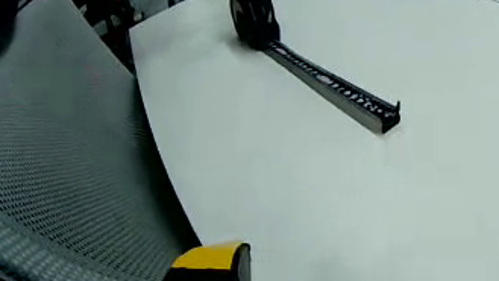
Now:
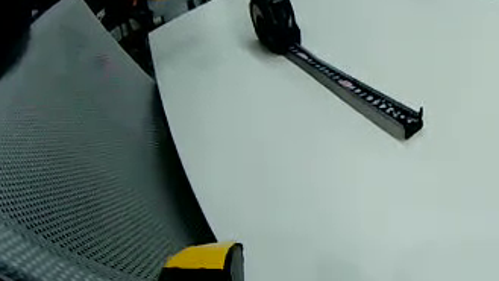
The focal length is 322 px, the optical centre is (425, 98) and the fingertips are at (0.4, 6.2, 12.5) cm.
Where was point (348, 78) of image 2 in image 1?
[325, 73]
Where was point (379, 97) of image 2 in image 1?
[357, 92]
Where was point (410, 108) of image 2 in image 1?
[387, 102]
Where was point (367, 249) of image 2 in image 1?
[349, 244]
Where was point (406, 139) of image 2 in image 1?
[384, 133]
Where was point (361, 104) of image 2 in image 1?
[339, 98]
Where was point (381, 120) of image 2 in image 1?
[359, 115]
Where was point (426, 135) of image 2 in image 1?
[405, 132]
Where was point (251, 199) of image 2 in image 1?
[231, 194]
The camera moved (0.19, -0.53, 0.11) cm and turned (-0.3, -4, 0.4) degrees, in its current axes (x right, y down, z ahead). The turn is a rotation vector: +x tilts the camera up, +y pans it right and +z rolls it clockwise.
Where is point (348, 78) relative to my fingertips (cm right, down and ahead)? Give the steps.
In image 1: (325, 73)
Lens distortion: small
With the camera's turn undone = (325, 73) rotated by (0.3, 4, -0.4) degrees = (349, 72)
Shift in y = 72 - 78 = -6 px, too small to triangulate
Estimated depth ~ 35.3 cm
Right of the camera ~ -8.6 cm
Down from the camera ~ -2.3 cm
From the fingertips = (right, down, depth) - fingertips = (-8.6, -2.3, 35.3) - (0.4, 6.2, 12.5) = (-9.0, -8.5, 22.8) cm
Between the fingers? no
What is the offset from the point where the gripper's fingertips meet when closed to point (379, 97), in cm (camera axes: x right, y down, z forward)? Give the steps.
In image 1: (357, 92)
Lens distortion: small
With the camera's turn undone = (357, 92) rotated by (0.3, 4, -0.4) degrees = (380, 91)
Shift in y = 91 - 97 = -6 px, too small to triangulate
Estimated depth ~ 32.4 cm
Right of the camera = (x - centre x) * depth / focal length = (379 - 425) * 32.4 / 322 = -4.6 cm
Down from the camera = (y - centre y) * depth / focal length = (97 - 98) * 32.4 / 322 = -0.1 cm
From the fingertips = (right, down, depth) - fingertips = (-4.6, -0.1, 32.4) - (0.4, 6.2, 12.5) = (-5.0, -6.3, 19.9) cm
Between the fingers? no
